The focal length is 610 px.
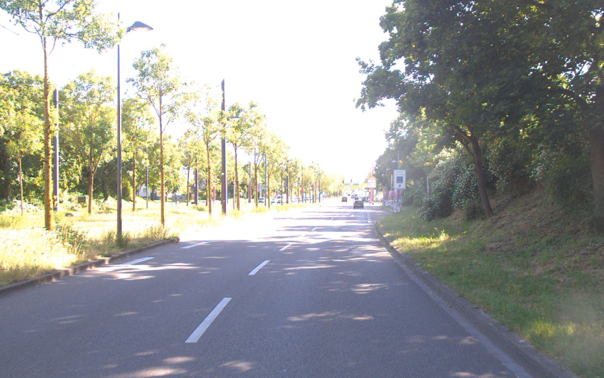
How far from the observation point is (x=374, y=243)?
2133 centimetres

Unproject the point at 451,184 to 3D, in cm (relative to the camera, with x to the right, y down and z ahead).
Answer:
(805, -21, 3275)

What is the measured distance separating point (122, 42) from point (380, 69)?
11477 millimetres

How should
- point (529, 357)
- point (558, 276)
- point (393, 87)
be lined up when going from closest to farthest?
1. point (529, 357)
2. point (558, 276)
3. point (393, 87)

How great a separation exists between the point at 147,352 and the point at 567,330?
165 inches

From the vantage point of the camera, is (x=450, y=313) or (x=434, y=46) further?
(x=434, y=46)

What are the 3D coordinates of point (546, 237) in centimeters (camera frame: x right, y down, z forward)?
(563, 108, 1395)

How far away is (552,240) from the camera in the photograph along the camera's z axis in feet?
44.7

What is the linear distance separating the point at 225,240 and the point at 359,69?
8.44m

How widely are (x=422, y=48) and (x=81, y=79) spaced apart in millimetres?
34360

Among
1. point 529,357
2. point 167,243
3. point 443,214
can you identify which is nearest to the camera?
point 529,357

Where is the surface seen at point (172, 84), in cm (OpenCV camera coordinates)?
(-477, -365, 2281)

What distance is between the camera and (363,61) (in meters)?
24.8

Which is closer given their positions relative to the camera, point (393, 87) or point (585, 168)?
point (585, 168)

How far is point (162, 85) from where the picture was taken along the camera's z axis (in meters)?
22.8

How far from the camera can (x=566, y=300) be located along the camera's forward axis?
7.74 meters

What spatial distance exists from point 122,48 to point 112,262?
6704mm

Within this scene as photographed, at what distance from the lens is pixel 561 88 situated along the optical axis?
1363 cm

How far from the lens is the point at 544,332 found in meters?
6.07

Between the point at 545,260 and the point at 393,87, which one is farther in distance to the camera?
the point at 393,87

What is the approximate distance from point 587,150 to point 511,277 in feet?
19.7

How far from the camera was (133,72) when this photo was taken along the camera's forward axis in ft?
77.6

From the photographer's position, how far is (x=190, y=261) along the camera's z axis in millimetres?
15076
